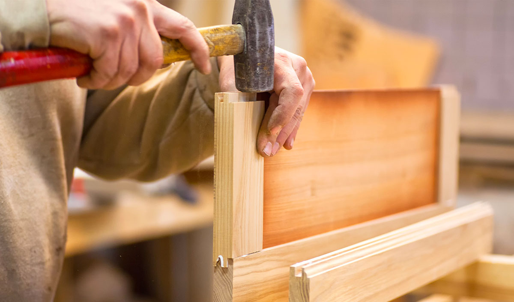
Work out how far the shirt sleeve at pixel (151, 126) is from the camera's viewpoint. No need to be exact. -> 0.92 meters
